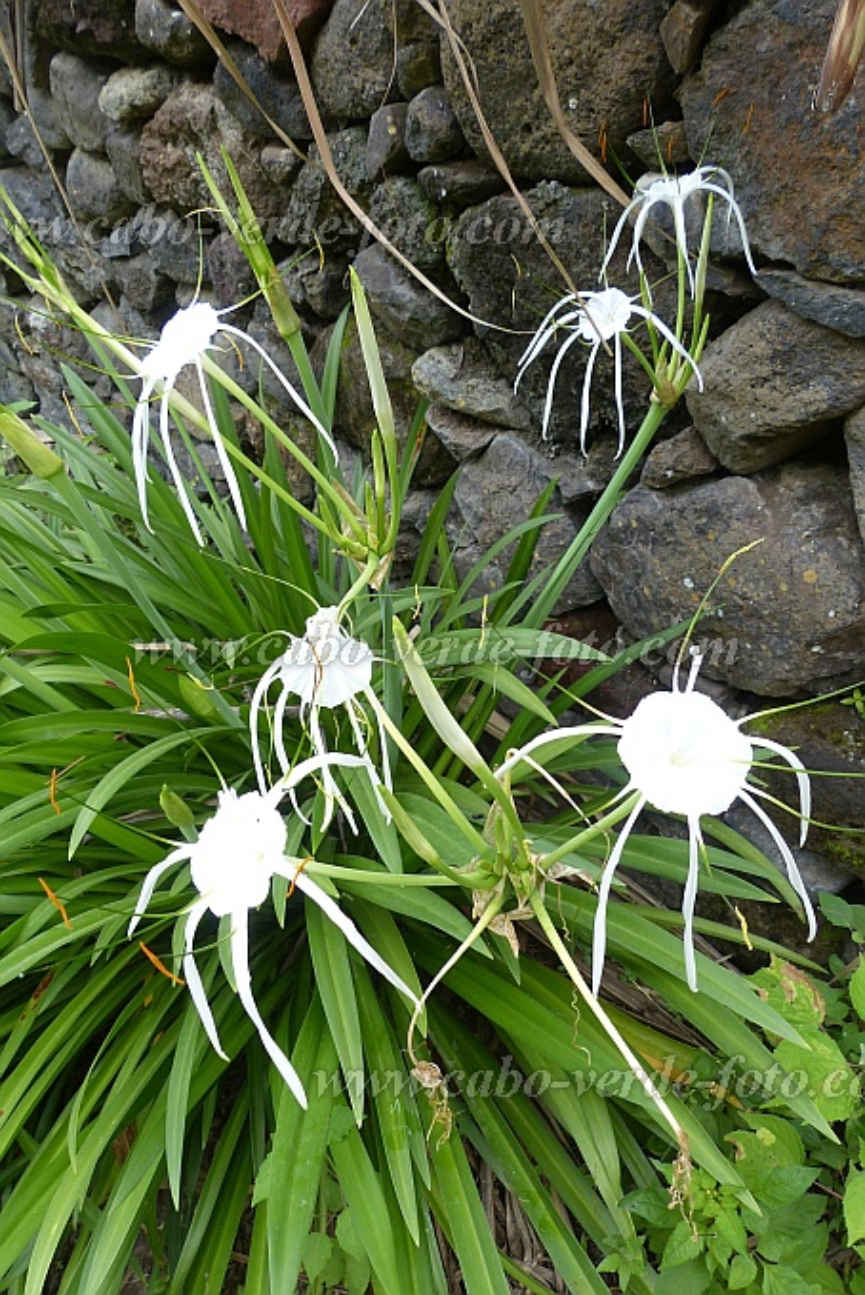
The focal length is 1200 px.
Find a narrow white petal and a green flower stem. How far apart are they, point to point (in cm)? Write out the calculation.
Narrow white petal: at (606, 896), depth ~ 61.3 cm
Green flower stem: at (606, 1019), depth ~ 57.6 cm
Gap across the image ~ 5.2 cm
Depth gap = 61.3 - 57.6 = 3.7 cm
Total distance = sqrt(gap across the image**2 + depth gap**2) = sqrt(5.2**2 + 3.7**2) = 6.4 cm
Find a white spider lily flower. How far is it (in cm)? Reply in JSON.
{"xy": [684, 785], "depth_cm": 59.1}
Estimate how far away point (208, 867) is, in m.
0.633
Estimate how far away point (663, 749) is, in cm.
59.5
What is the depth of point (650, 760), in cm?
59.2
